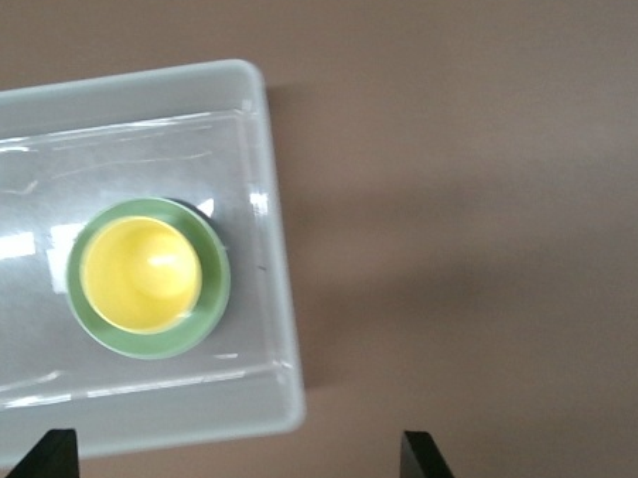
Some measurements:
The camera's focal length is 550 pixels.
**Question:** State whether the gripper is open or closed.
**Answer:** The gripper is open.

**Question:** What's the range from the camera to the surface at 562,229?
**Answer:** 47.3 cm.

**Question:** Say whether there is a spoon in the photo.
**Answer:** No, there isn't.

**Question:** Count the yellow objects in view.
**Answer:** There is one yellow object.

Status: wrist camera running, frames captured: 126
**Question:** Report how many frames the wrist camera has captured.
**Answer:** 126 frames

**Question:** Quick one: depth of the box at pixel 30,103?
**Answer:** 34.9 cm.

**Question:** Tell me: the surface at 587,202 or the surface at 21,96, which is nearer the camera?
**Answer:** The surface at 21,96.

**Question:** Camera distance of the bowl at pixel 215,311?
**Answer:** 39.0 cm.

